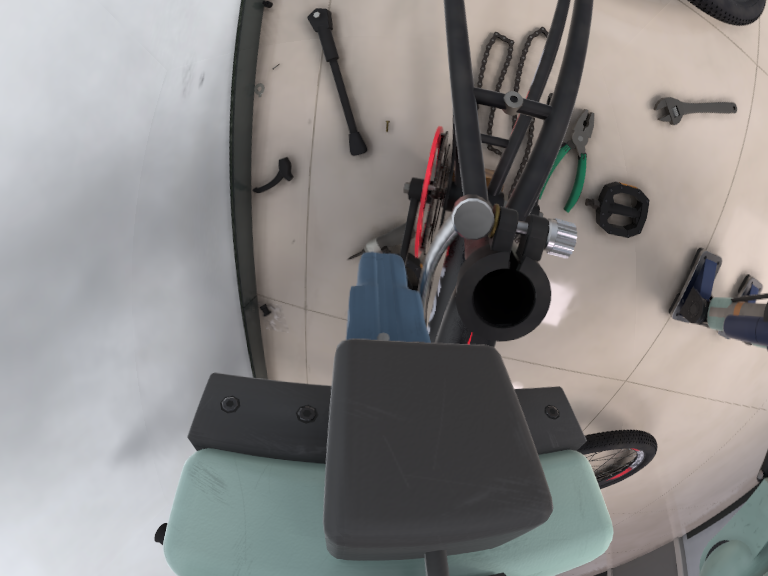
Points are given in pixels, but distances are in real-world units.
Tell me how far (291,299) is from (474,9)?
67.3 centimetres

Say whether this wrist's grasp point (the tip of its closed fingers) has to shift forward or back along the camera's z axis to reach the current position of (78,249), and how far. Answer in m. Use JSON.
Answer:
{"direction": "forward", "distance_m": 0.097}

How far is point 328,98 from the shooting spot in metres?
0.468

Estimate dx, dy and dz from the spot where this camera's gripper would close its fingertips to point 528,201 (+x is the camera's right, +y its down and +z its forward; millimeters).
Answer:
(95, -50, 29)

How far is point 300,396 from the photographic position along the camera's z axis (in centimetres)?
6.8

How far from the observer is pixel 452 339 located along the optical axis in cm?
20.6

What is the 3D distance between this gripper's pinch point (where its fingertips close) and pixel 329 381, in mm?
730

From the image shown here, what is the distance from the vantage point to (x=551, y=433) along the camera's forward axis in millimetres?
66

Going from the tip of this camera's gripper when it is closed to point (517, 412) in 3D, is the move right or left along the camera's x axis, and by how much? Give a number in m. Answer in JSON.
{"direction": "right", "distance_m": 0.024}

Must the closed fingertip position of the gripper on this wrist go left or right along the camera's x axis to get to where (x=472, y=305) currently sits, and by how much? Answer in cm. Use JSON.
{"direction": "right", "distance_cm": 4.1}

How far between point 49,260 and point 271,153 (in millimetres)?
425

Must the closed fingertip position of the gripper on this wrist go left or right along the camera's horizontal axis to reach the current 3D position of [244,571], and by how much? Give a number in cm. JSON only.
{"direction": "left", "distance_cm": 2.0}

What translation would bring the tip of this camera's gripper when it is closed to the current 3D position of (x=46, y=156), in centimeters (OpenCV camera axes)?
(-34.4, -13.0, 1.9)

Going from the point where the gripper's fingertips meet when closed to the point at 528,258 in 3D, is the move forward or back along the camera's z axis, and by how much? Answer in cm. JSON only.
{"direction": "back", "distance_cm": 3.8}

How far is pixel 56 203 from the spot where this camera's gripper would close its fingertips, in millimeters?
365

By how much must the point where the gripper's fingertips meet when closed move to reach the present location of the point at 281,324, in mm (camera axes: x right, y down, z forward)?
(-250, 95, 603)

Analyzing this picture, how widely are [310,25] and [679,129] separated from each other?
2.126 ft

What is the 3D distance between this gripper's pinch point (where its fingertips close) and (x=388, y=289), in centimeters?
3.3

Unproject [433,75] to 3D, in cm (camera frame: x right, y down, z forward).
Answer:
(7.6, -32.6, 41.4)

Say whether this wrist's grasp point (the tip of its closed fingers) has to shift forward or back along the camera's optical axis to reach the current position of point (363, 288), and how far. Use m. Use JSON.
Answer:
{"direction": "back", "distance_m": 0.035}
